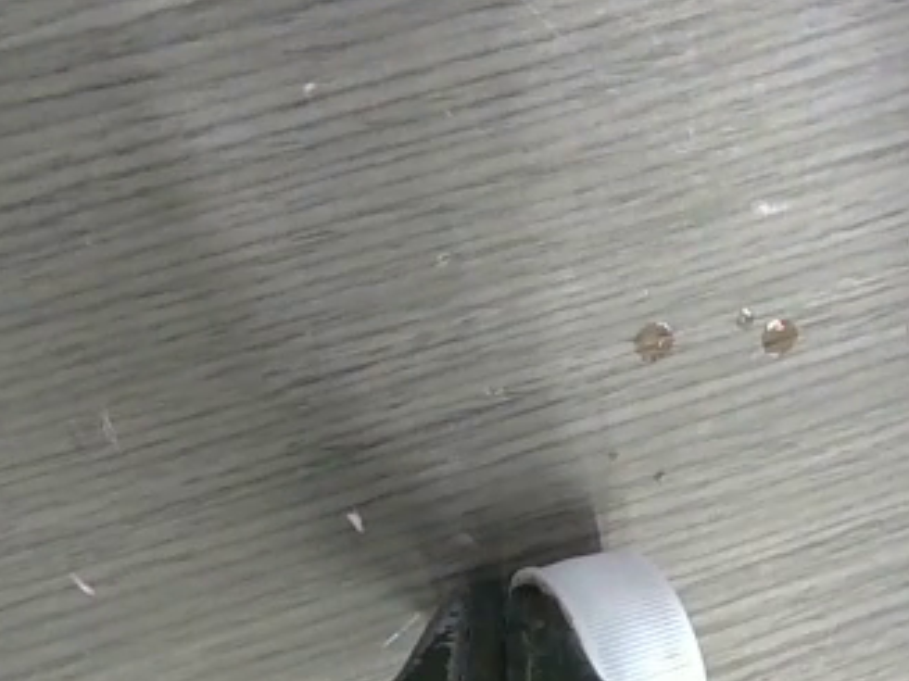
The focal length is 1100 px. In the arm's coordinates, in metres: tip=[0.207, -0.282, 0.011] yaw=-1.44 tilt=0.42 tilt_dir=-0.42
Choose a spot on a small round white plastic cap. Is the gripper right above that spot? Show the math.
Small round white plastic cap: pixel (615, 599)
Where the gripper would land: (493, 601)
Gap right in the picture: about 0.011 m
Gap up in the picture: about 0.011 m
Picture right, in the arm's axes = (cos(yaw), sin(yaw)) = (cos(-1.44), sin(-1.44)) = (0.130, -0.991)
Picture up, in the arm's axes = (-sin(yaw), cos(yaw)) = (0.991, 0.130)
Move = gap right * picture right + gap up * picture up = 0.011 * (0.130, -0.991) + 0.011 * (0.991, 0.130) = (0.012, -0.009) m
Target = tip + move = (0.207, -0.282) + (0.012, -0.009) = (0.219, -0.291) m
Distance to move = sqrt(0.012^2 + (-0.009)^2) = 0.015 m
Lined up (within 0.02 m)? 0.015 < 0.02, so yes
